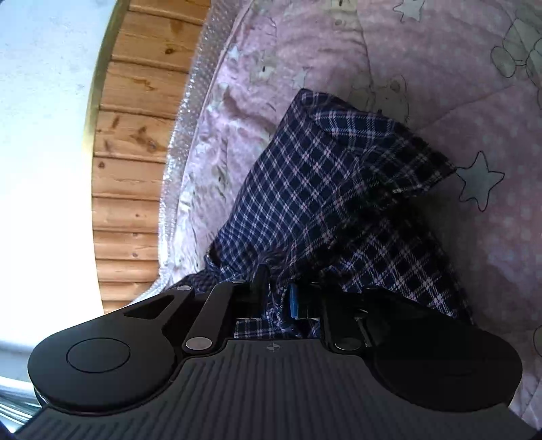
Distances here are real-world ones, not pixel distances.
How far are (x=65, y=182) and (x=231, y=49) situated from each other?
0.41 metres

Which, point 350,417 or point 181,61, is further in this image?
point 181,61

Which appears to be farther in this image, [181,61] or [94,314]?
[94,314]

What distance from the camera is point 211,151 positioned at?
0.37m

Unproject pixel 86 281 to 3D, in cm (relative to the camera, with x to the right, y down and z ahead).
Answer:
(-49.2, 18.6, 52.5)

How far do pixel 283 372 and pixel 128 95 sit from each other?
0.47m

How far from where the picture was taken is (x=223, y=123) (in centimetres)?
34.5

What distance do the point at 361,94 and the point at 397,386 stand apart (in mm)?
178

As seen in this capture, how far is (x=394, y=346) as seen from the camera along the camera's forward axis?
0.170 feet

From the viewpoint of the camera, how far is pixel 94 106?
341mm

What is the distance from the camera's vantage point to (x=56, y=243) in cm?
43.1

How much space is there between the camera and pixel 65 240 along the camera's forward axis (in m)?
0.44

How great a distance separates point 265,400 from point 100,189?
53.2 cm

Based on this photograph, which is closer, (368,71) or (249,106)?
(368,71)

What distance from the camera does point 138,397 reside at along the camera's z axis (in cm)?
3.7

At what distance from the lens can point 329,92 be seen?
0.19 meters

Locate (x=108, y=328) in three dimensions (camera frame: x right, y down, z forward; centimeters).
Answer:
(-4.5, 3.3, 5.4)

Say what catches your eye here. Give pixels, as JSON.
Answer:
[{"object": "shirt", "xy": [322, 189]}]
